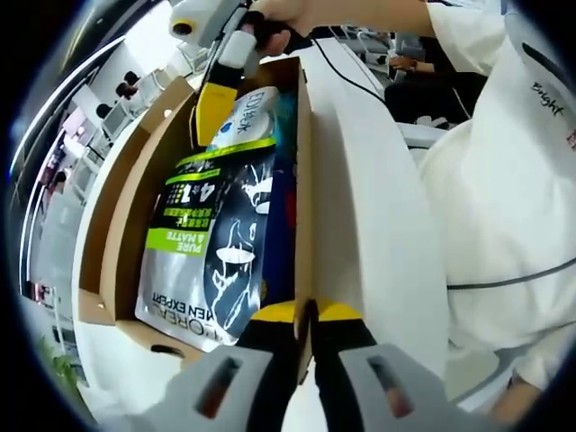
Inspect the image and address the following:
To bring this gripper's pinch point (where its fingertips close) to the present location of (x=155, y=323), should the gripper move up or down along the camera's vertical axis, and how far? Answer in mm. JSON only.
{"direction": "down", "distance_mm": 31}

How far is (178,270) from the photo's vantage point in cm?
11.1

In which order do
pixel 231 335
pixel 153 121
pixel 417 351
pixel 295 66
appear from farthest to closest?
pixel 153 121 > pixel 295 66 > pixel 417 351 > pixel 231 335

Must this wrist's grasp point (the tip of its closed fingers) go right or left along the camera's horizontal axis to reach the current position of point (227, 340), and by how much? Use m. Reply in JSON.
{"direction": "left", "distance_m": 0.042}

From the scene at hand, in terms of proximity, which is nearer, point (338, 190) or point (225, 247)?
point (225, 247)

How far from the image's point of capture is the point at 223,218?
12.3cm

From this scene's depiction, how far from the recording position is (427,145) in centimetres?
30.1

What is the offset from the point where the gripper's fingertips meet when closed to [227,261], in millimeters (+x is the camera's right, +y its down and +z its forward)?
(-44, -24, -14)

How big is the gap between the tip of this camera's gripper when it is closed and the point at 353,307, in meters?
0.056

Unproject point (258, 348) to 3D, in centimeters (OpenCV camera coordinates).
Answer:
(-1.7, 5.2, 6.1)

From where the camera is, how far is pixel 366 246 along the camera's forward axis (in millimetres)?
162

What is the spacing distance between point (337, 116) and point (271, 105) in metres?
0.107

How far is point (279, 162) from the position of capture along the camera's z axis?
13.9cm

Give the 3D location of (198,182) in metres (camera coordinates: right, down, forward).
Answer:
(-0.088, -0.031, 0.142)

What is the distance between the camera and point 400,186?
177mm

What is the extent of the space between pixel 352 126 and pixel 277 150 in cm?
13.5

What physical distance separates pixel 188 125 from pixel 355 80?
0.291 meters

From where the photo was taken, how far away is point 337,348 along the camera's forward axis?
0.061m

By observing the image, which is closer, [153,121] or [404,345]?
[404,345]

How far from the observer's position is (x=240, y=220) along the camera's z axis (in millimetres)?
120

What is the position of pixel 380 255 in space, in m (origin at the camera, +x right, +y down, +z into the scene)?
(0.069, 0.032, 0.156)

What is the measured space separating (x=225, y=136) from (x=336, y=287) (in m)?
0.173

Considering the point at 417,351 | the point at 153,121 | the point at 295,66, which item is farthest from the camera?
the point at 153,121

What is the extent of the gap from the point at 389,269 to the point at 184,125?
0.277 meters

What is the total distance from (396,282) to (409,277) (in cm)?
1.4

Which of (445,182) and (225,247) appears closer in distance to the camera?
(225,247)

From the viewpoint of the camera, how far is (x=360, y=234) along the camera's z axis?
0.549ft
